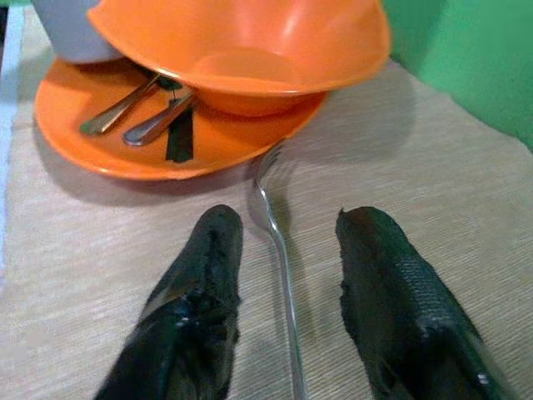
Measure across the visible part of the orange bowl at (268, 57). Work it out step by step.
Real size ≈ 14.5 cm
Opposite edges: (130, 57), (386, 57)
Apparent size = 386 − 130 = 256 px
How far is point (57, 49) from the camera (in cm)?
21.6
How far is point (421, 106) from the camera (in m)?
0.260
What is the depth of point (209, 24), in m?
0.253
